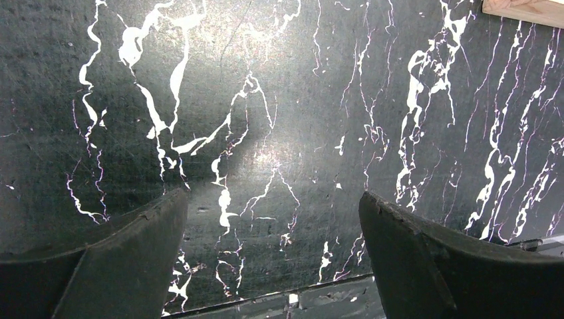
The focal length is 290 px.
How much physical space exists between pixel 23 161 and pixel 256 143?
0.434ft

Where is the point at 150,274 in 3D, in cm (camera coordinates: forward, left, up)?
(10.6, 4.7, -4.2)

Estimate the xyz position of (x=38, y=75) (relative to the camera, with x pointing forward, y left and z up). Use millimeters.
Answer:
(145, 121, 44)

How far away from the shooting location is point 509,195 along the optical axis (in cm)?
36.1

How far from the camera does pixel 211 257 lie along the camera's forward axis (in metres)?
0.21

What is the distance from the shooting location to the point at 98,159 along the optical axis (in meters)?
0.17

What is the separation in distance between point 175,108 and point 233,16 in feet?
0.22

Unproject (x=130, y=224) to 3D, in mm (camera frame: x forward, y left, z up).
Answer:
(96, 49, -21)

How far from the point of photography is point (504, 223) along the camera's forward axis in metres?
0.38

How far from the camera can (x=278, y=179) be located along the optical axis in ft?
0.72

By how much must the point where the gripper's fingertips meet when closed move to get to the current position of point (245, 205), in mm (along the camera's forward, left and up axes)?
(64, 21, -14)

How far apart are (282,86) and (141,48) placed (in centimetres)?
9.0

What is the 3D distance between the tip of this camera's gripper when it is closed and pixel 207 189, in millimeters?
66

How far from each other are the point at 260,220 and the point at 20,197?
0.480ft

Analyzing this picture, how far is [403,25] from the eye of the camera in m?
0.23

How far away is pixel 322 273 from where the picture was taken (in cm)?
26.4

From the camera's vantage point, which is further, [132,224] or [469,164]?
[469,164]

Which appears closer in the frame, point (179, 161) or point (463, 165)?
point (179, 161)

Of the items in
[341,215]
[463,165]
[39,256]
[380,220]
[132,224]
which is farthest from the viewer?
[463,165]

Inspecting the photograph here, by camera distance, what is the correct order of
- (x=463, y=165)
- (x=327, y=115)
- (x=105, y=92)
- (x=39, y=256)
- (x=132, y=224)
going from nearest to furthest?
(x=39, y=256) → (x=132, y=224) → (x=105, y=92) → (x=327, y=115) → (x=463, y=165)

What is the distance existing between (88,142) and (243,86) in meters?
0.10

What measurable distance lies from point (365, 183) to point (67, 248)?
225 mm

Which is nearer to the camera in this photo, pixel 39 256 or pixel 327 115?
pixel 39 256

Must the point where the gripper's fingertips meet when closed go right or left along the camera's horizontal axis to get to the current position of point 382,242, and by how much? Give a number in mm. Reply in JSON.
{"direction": "right", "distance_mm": 46}

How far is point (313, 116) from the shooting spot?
0.22 metres

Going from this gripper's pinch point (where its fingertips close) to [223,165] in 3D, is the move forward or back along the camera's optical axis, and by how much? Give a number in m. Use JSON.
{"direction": "forward", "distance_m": 0.049}

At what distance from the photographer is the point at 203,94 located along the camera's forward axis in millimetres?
180
